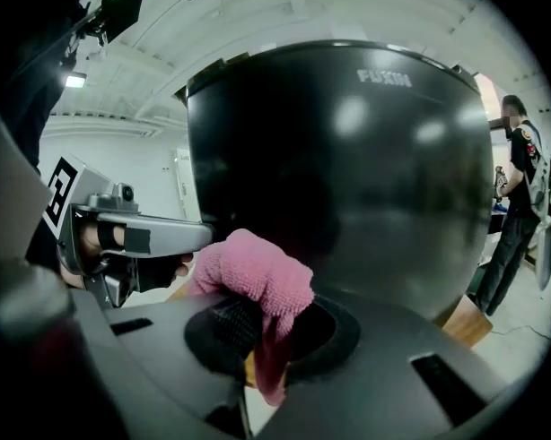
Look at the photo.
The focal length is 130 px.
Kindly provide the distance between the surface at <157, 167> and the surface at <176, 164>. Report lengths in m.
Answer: 0.51
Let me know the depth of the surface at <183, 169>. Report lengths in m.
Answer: 2.96
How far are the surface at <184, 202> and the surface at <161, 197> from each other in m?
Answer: 0.62
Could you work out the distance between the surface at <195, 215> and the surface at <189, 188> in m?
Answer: 0.74
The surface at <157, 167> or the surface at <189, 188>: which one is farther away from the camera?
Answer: surface at <189, 188>
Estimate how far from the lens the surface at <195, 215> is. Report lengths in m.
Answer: 3.39
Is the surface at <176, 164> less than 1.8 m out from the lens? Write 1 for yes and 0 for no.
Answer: 0
